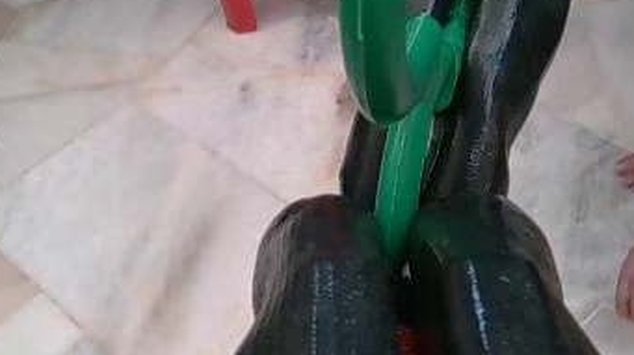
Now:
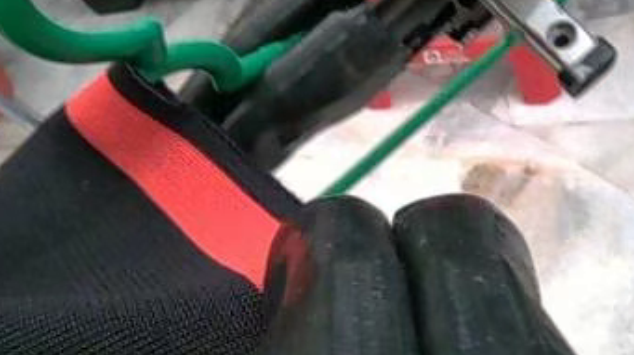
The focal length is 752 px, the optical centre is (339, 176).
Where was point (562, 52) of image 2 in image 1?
moved
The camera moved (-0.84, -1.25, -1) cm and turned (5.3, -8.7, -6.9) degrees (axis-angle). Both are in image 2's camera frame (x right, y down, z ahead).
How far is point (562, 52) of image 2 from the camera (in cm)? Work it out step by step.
In image 1: it moved, so can't triangulate
Estimated depth ≈ 16.0 cm
